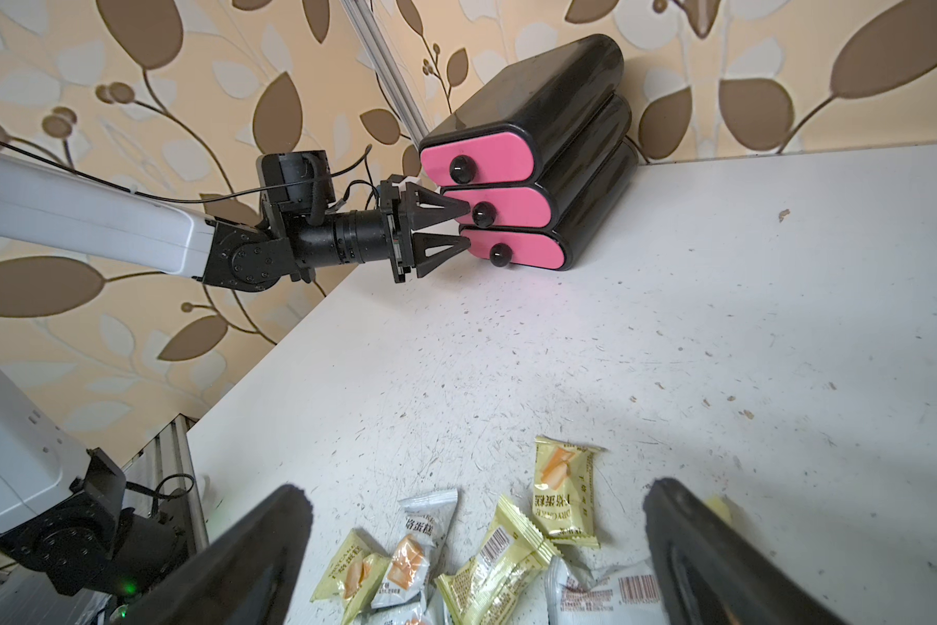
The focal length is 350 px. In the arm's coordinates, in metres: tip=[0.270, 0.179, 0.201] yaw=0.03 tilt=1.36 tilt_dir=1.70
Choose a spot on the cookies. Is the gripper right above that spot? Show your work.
Cookies: pixel (507, 558)
Spot straight below the gripper: below the picture
Error right in the picture ≈ -0.052 m
Error up in the picture ≈ 0.041 m
Picture right, in the arm's axes = (cos(yaw), sin(yaw)) = (cos(0.03), sin(0.03)) = (1.000, 0.030)
Picture up, in the arm's axes = (-sin(yaw), cos(yaw)) = (-0.030, 1.000)
Move = error right * picture right + error up * picture up = -0.052 * (1.000, 0.030) + 0.041 * (-0.030, 1.000) = (-0.053, 0.039) m
Goal = tip + move = (0.270, 0.179) + (-0.053, 0.039) = (0.217, 0.218) m
Distance to move = sqrt((-0.053)^2 + 0.039^2) = 0.066 m
Lined up (within 0.02 m)? 0.066 >= 0.02, so no
